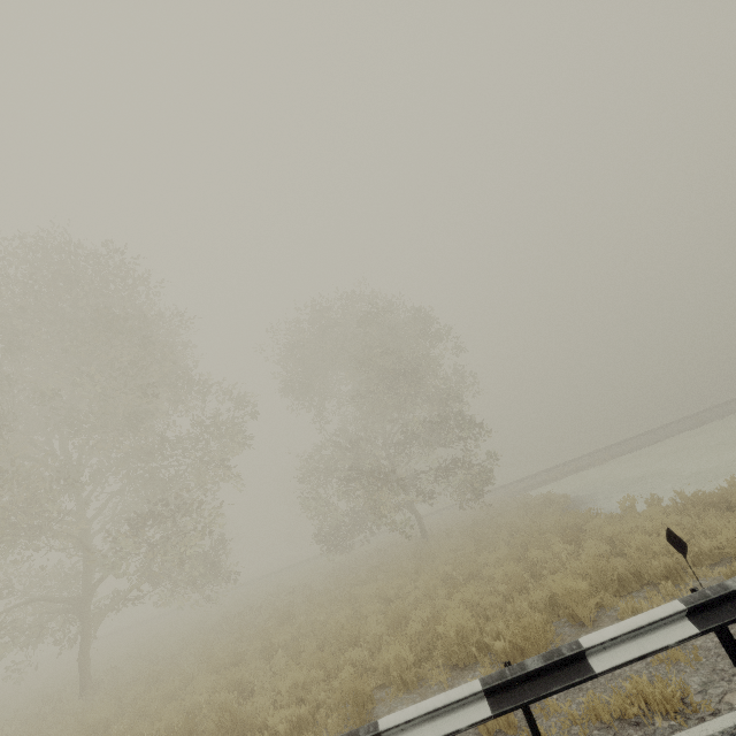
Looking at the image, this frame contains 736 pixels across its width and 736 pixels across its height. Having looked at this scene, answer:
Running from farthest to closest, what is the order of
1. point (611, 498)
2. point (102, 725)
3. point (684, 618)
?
point (611, 498)
point (102, 725)
point (684, 618)

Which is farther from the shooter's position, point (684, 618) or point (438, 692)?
point (438, 692)

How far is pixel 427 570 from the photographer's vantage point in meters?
12.3

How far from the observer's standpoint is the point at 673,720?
3.38 m

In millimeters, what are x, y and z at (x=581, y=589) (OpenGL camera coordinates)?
(3299, -3424, -5691)

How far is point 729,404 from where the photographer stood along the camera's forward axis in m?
33.2

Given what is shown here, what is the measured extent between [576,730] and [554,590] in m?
2.49

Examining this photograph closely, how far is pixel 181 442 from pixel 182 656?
8.36 m

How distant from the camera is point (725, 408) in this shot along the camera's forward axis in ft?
106

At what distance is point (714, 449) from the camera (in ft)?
65.4

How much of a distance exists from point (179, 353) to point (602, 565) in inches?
800

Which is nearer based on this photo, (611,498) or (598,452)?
(611,498)

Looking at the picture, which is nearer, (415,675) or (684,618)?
(684,618)

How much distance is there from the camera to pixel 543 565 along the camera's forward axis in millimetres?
8828

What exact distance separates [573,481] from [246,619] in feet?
80.6

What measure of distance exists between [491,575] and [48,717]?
563 inches

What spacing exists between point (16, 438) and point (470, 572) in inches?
779

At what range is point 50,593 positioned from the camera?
16.6m

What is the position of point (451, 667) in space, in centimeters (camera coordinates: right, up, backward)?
(138, -495, -608)

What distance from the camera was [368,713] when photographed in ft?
18.3

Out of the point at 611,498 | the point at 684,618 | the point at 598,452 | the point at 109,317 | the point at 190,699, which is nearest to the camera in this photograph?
the point at 684,618

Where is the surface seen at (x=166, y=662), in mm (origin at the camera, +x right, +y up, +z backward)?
(-7477, -10928, -13633)

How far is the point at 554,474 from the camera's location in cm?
3175
